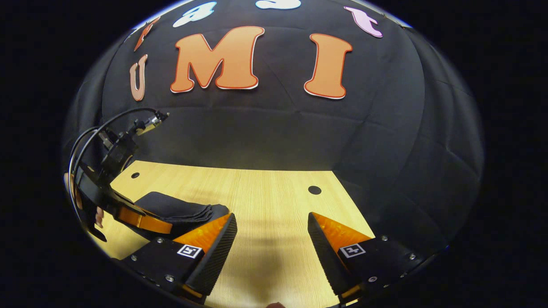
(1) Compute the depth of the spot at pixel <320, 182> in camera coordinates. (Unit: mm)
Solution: 579 mm
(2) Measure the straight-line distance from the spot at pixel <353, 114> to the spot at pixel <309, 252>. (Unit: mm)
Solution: 541 mm
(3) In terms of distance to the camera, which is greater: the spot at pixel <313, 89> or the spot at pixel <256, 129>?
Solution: the spot at pixel <256, 129>
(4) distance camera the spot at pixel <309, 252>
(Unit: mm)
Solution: 278 mm
